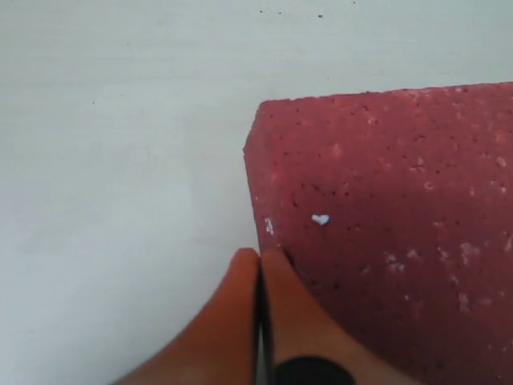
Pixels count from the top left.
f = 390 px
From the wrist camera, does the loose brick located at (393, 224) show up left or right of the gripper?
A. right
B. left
A
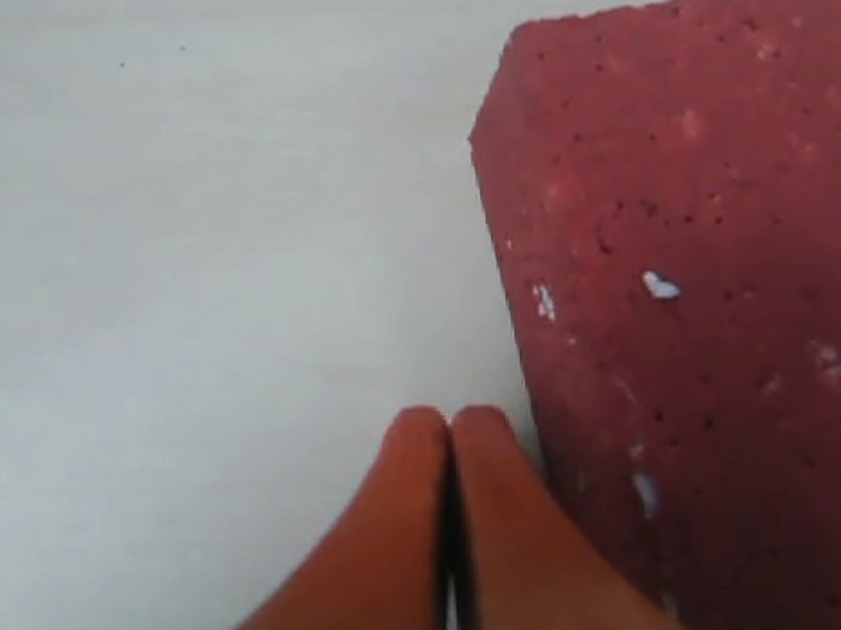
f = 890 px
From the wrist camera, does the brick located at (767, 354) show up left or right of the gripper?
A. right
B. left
A
